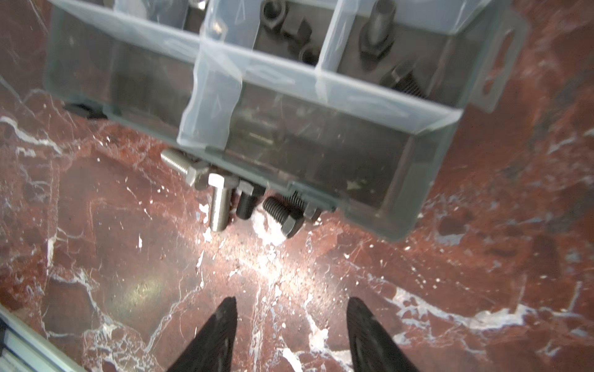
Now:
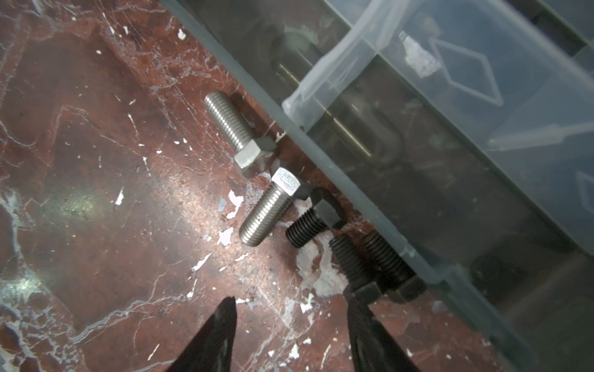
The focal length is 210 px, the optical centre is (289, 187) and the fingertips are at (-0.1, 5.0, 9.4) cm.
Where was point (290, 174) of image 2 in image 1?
[217, 175]
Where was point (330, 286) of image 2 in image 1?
[280, 235]
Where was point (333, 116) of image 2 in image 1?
[240, 129]
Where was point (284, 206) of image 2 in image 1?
[228, 197]
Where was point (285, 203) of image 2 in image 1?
[226, 194]
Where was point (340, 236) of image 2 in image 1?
[267, 199]
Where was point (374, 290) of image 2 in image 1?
[290, 221]
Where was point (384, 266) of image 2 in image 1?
[294, 204]
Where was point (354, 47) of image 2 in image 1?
[207, 81]
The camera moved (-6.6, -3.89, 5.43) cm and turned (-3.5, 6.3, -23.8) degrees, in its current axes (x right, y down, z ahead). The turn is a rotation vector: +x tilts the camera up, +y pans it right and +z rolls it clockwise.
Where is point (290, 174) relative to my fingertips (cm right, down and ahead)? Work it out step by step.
Match in image 1: (217, 175)
Lens distortion: small
With the camera's turn undone = (217, 175) rotated by (3.5, -6.3, 23.8) degrees = (204, 127)
Shift in x = 204 − 290 = -86 px
Pixels from centre = 204 − 289 = -85 px
Depth = (focal length × move right − pixels from centre × move ahead) ÷ shift = (210 × (-6.6) − (-85) × 5.43) ÷ (-86) = (-1386 − (-461.55)) ÷ (-86) = -924.45 ÷ (-86) = 10.7 cm
Right of the camera = (x − centre x) × depth ÷ focal length = (290 − 289) × 10.7 ÷ 210 = 0.1 cm
Down from the camera = (y − centre y) × depth ÷ focal length = (174 − 187) × 10.7 ÷ 210 = -0.7 cm
From the fingertips = (right, down, depth) − fingertips = (0.1, -0.7, 10.7) − (-0.1, 5.0, 9.4) = (0.2, -5.7, 1.3) cm
Between the fingers? no
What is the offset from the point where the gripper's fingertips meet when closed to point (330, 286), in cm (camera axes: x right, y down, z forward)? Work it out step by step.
Match in image 1: (280, 235)
Lens distortion: small
With the camera's turn undone = (280, 235) rotated by (3.5, -6.3, 23.8) degrees = (241, 210)
Shift in x = 241 − 330 = -89 px
Pixels from centre = 241 − 289 = -48 px
Depth = (focal length × move right − pixels from centre × move ahead) ÷ shift = (210 × (-6.6) − (-48) × 5.43) ÷ (-89) = (-1386 − (-260.64)) ÷ (-89) = -1125.36 ÷ (-89) = 12.6 cm
Right of the camera ≈ 2.5 cm
Down from the camera ≈ 5.6 cm
From the fingertips = (right, down, depth) − fingertips = (2.5, 5.6, 12.6) − (-0.1, 5.0, 9.4) = (2.6, 0.6, 3.2) cm
Between the fingers? no
